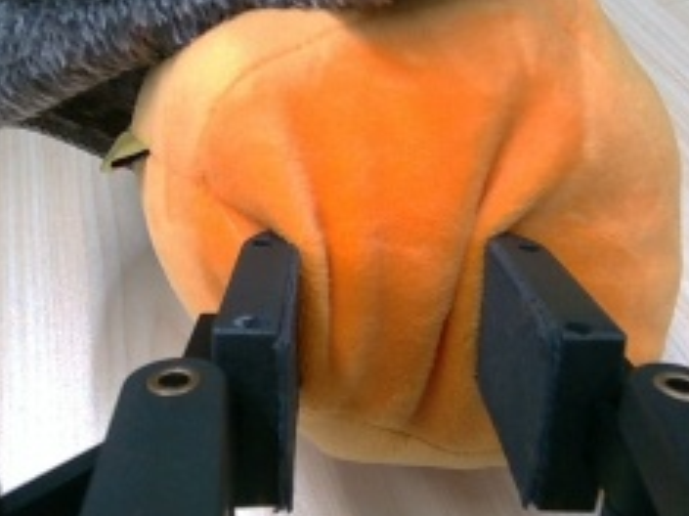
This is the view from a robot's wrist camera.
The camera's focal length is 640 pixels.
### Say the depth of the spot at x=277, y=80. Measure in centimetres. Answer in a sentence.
Measured from the camera, the spot at x=277, y=80 is 8.8 cm away.

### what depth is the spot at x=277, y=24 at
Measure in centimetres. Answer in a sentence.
The photo places the spot at x=277, y=24 at a depth of 9.0 cm.

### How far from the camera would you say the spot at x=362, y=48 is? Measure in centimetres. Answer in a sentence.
In this image, the depth of the spot at x=362, y=48 is roughly 8.8 cm.

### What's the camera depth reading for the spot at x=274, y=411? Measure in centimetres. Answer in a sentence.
The depth at the spot at x=274, y=411 is 7.4 cm.

